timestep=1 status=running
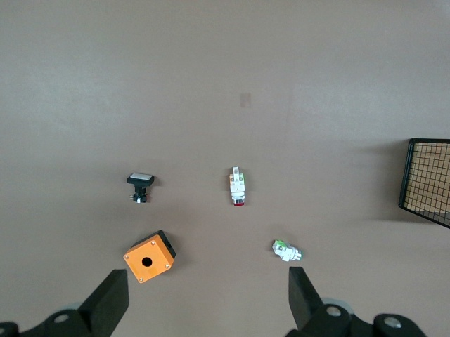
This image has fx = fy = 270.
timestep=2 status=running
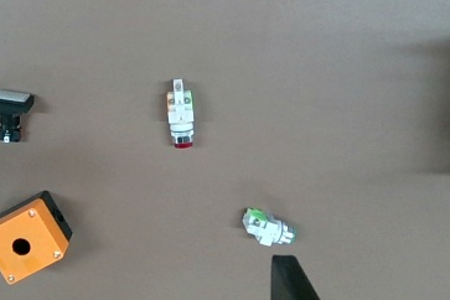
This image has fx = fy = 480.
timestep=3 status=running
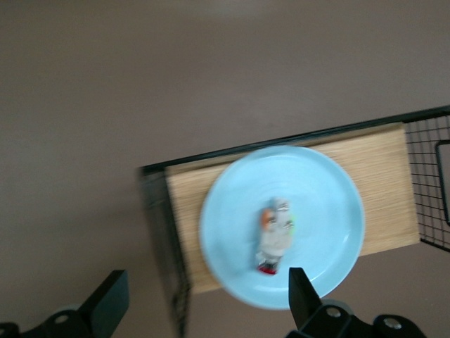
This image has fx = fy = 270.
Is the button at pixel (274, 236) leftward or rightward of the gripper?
Right.
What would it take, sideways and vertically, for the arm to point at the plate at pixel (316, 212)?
0.116 metres to the right, 0.001 metres up.
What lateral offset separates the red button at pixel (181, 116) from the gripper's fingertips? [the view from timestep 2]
0.032 metres to the right.
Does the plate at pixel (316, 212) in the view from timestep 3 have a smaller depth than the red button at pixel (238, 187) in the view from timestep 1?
Yes.
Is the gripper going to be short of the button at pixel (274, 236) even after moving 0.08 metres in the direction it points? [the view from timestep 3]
Yes.
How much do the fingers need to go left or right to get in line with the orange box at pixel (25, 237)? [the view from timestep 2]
0.151 metres to the left.
